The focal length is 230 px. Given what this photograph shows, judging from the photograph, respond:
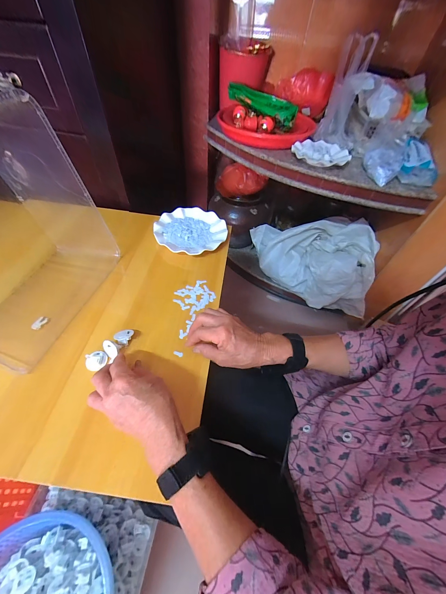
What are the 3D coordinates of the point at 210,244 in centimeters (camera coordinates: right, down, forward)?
(-3.1, -13.2, 58.3)

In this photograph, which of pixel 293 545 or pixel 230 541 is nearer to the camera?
pixel 230 541

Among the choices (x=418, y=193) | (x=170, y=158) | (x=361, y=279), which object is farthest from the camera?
(x=170, y=158)

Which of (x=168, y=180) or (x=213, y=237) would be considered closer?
(x=213, y=237)

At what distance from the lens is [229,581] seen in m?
0.201

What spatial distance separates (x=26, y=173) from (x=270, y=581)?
972 millimetres

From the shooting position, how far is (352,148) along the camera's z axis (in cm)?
79.0

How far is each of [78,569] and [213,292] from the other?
1.857 ft

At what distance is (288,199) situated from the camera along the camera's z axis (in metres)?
1.151

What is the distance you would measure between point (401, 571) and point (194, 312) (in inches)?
15.48

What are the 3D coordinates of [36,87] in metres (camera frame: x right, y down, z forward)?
(-0.402, -0.453, 0.503)

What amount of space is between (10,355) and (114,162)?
539 millimetres

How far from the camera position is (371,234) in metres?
0.916

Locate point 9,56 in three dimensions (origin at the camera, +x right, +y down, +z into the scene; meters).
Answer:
(-0.439, -0.495, 0.478)

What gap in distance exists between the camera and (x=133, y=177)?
1088 millimetres

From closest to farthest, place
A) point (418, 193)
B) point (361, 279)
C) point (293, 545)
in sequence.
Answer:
point (293, 545) < point (418, 193) < point (361, 279)

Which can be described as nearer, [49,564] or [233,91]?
[49,564]

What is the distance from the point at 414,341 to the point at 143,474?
37.2 centimetres

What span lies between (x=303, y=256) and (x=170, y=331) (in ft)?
2.672

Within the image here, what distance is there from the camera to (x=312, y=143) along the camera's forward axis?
0.786 meters

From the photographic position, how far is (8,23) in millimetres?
441

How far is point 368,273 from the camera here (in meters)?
0.871

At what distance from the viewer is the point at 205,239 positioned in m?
0.608
